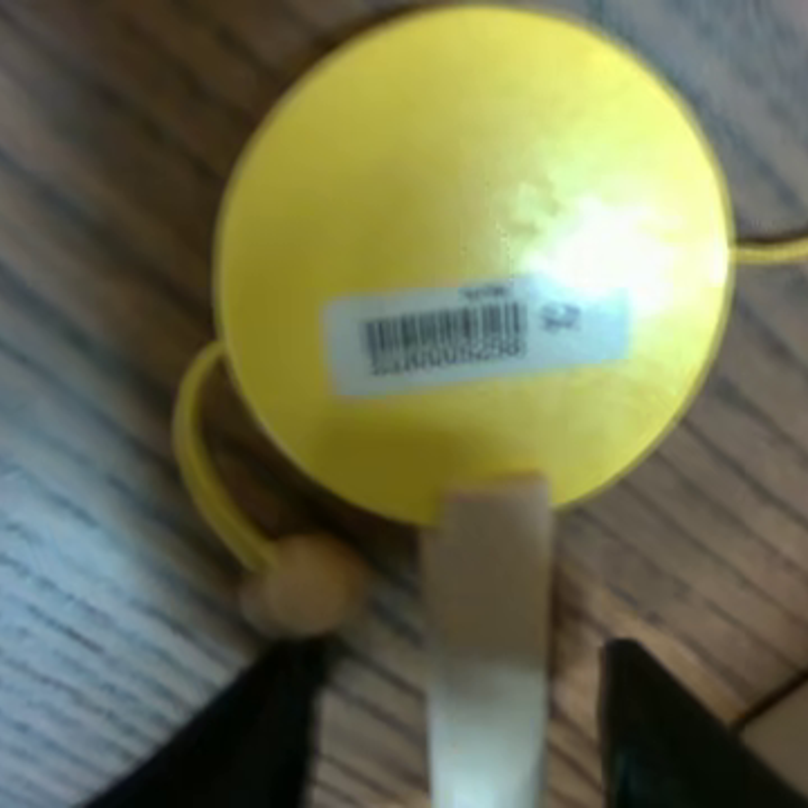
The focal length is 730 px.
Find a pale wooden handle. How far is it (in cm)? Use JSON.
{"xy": [485, 551], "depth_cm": 7.7}
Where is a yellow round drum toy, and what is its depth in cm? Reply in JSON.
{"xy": [474, 254], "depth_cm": 6.7}
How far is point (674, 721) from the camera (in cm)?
6.9
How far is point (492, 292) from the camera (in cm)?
6.8
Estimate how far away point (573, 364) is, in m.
0.072
